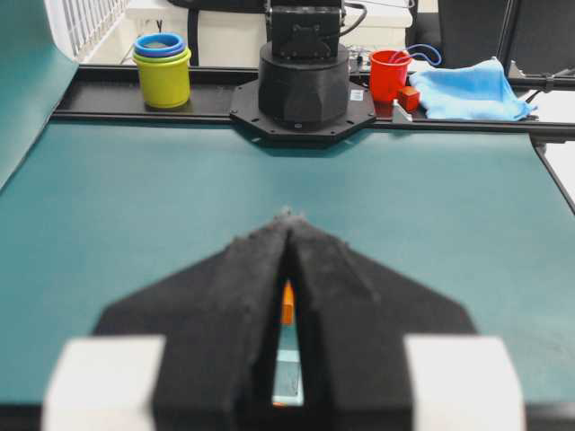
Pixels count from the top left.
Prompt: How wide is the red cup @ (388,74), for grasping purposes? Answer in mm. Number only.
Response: 56

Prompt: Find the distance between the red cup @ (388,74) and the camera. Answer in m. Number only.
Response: 0.874

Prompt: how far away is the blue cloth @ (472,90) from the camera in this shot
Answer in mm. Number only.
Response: 911

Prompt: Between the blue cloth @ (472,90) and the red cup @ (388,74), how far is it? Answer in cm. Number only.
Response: 14.7

